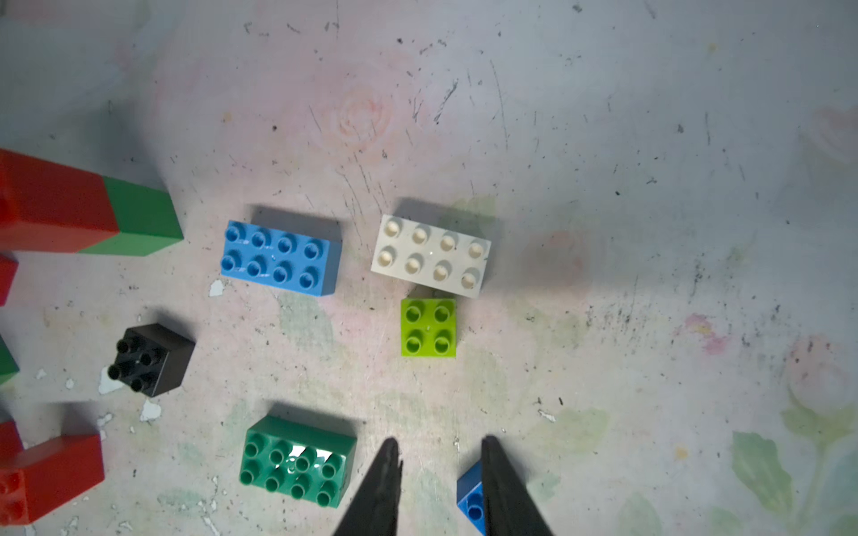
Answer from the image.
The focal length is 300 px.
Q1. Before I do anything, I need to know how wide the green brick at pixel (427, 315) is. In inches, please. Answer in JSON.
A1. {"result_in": 1.2}

